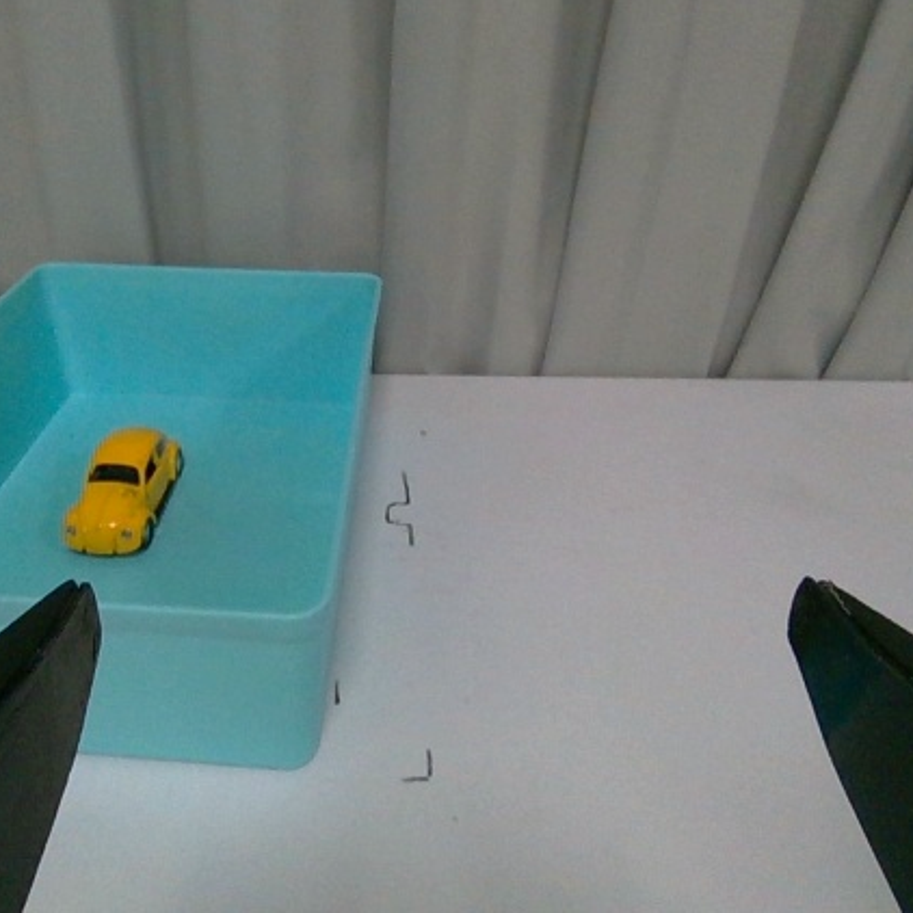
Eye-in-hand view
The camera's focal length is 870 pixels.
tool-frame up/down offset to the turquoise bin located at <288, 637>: down by 16 centimetres
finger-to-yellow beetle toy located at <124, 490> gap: 39 centimetres
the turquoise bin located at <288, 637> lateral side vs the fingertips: left
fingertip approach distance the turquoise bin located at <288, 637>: 15 centimetres
